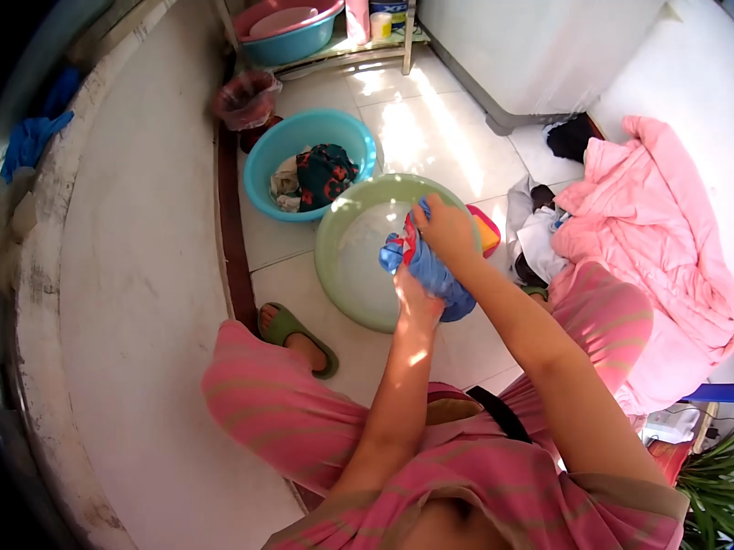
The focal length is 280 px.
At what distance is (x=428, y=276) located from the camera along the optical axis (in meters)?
0.40

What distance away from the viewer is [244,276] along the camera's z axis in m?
0.76

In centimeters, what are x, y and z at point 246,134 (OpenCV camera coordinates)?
(-45.6, -50.9, 88.4)

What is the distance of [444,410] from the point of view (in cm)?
51.5

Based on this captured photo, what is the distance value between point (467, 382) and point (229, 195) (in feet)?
2.94

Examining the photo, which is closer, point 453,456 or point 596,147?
point 453,456

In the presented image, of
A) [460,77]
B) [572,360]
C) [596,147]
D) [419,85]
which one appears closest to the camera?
[572,360]

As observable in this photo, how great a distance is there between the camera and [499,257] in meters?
0.76

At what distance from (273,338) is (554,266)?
30.26 inches

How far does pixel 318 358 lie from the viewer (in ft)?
2.23

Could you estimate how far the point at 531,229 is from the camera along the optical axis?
0.70 metres

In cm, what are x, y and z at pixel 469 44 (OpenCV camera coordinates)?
(32.2, -78.5, 67.2)

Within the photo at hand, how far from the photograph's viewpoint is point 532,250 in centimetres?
67.6

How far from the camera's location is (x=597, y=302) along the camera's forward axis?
33.6cm

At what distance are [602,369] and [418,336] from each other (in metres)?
0.29

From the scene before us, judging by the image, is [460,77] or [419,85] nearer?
[460,77]

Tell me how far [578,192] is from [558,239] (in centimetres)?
16.7

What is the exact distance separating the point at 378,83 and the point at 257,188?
0.64m

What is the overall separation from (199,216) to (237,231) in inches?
6.27

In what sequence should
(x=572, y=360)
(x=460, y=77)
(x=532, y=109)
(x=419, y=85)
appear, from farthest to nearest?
1. (x=419, y=85)
2. (x=460, y=77)
3. (x=532, y=109)
4. (x=572, y=360)

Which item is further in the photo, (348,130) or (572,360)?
(348,130)

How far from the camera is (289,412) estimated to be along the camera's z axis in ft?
1.01

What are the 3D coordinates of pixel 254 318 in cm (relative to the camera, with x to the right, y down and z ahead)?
(-31.1, 12.0, 73.2)
